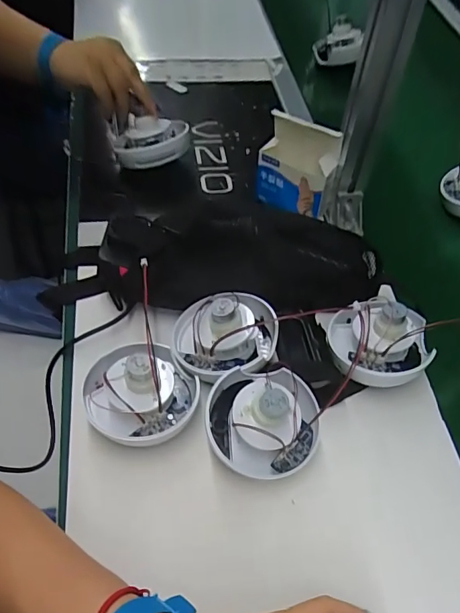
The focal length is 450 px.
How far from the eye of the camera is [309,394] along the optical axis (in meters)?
0.428

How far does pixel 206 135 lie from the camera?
797 mm

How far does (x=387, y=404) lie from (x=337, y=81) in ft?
2.337

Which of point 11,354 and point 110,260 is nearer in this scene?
point 110,260

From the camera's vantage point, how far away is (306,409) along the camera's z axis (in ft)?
1.392

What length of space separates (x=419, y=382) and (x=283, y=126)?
35.2 cm

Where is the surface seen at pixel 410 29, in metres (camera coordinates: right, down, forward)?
(0.164, -0.233, 0.494)

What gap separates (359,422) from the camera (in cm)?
43.7

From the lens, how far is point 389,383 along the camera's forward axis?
452mm

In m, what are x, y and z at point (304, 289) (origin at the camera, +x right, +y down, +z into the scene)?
(0.087, -0.009, 0.548)

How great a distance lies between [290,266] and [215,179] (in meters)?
0.233

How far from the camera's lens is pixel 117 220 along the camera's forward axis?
55.7cm

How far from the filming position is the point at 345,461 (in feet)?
1.349

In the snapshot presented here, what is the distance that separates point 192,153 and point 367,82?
29.8 cm

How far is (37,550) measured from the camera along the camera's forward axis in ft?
0.940

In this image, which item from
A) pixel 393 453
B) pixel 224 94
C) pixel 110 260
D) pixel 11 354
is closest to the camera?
pixel 393 453

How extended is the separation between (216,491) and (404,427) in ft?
0.640

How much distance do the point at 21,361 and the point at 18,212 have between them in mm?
865

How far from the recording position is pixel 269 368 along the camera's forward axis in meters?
0.444

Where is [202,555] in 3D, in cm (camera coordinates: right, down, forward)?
(-2.5, 22.7, 36.7)

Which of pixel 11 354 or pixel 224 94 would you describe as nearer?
pixel 11 354

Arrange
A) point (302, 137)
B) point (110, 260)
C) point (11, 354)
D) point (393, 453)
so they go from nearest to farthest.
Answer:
1. point (393, 453)
2. point (110, 260)
3. point (302, 137)
4. point (11, 354)
